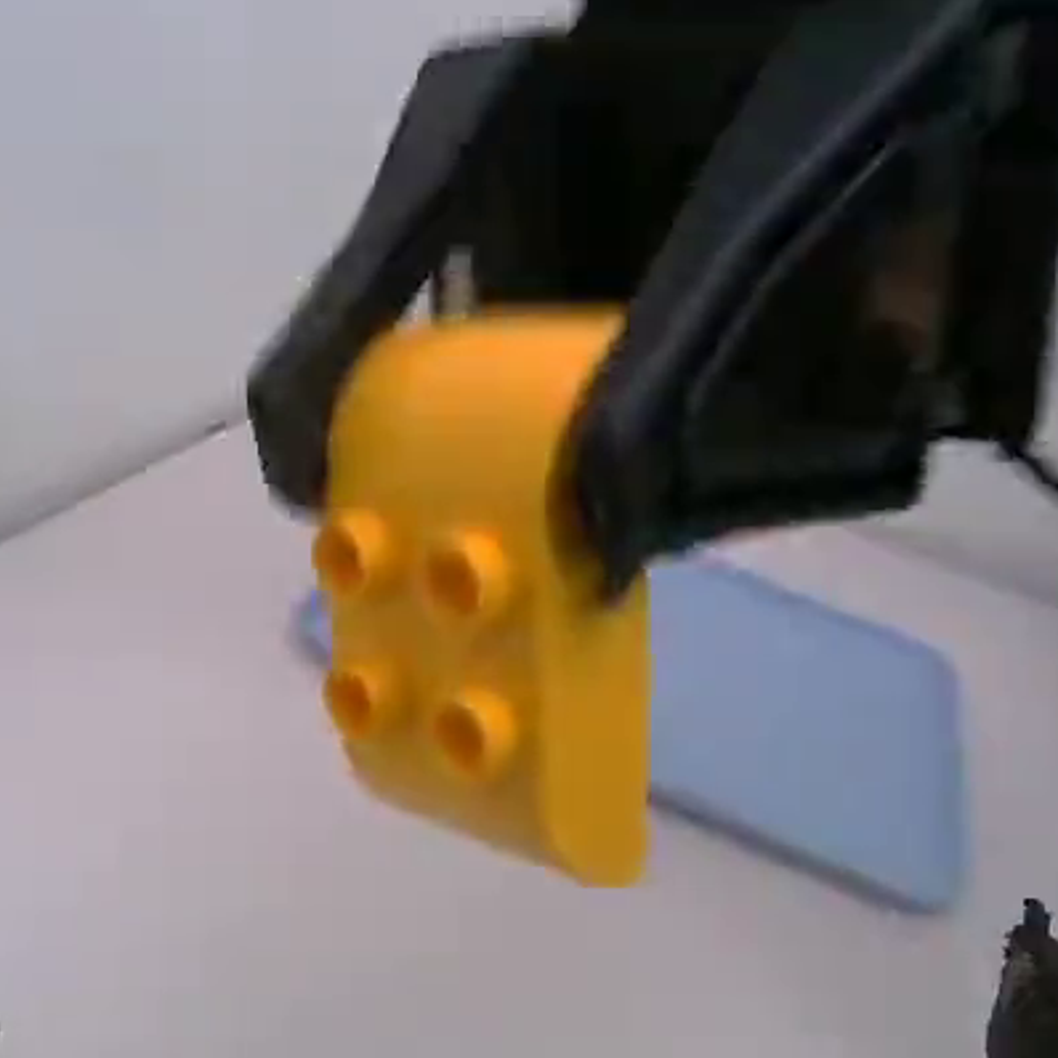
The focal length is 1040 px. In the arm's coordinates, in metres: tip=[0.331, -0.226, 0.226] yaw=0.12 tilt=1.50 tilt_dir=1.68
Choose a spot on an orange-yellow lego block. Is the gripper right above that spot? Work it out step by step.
Orange-yellow lego block: pixel (487, 689)
Going straight down, the gripper lands: below the picture
Offset right in the picture ≈ -0.002 m
Offset up in the picture ≈ 0.021 m
Picture right, in the arm's axes = (cos(yaw), sin(yaw)) = (cos(0.12), sin(0.12)) = (0.993, 0.120)
Picture up, in the arm's axes = (-sin(yaw), cos(yaw)) = (-0.120, 0.993)
Move = offset right * picture right + offset up * picture up = -0.002 * (0.993, 0.120) + 0.021 * (-0.120, 0.993) = (-0.005, 0.021) m
New position = tip + move = (0.331, -0.226) + (-0.005, 0.021) = (0.326, -0.205) m
Distance to move = sqrt((-0.005)^2 + 0.021^2) = 0.022 m
Lined up (within 0.02 m)? 0.022 >= 0.02, so no
